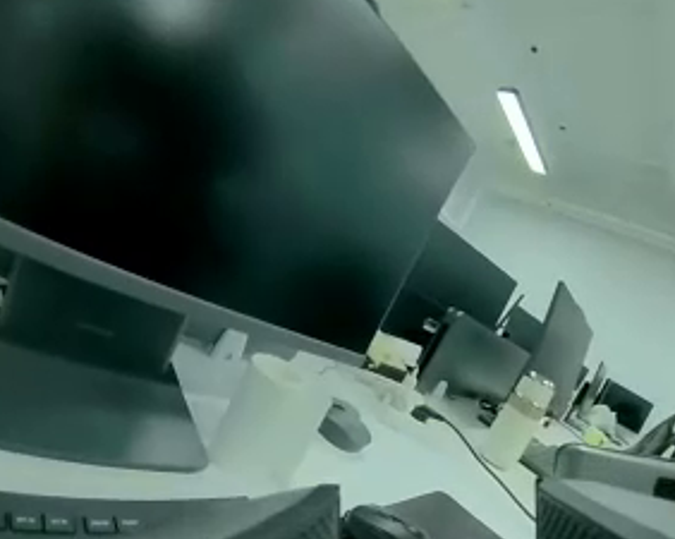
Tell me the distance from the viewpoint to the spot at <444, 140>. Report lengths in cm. Approx. 39.6 cm
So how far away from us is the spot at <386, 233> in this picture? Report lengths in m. Approx. 0.389 m
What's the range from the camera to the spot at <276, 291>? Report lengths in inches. Approx. 13.2 in
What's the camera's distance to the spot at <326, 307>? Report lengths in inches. Approx. 14.6 in
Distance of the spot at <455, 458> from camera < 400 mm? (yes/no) No
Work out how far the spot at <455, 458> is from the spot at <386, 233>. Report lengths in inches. Approx. 17.5 in
